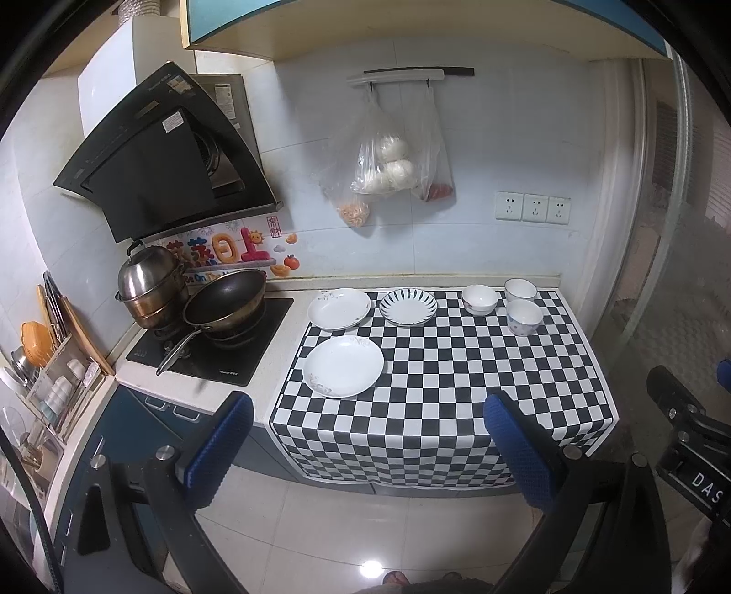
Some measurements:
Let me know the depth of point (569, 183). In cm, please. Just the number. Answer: 63.8
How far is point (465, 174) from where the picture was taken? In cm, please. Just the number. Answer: 71.1
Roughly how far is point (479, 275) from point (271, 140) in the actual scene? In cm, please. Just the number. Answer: 82.1
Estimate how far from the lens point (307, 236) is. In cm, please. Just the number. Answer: 92.5
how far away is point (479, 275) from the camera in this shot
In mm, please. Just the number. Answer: 896
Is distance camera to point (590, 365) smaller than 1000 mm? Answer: Yes.
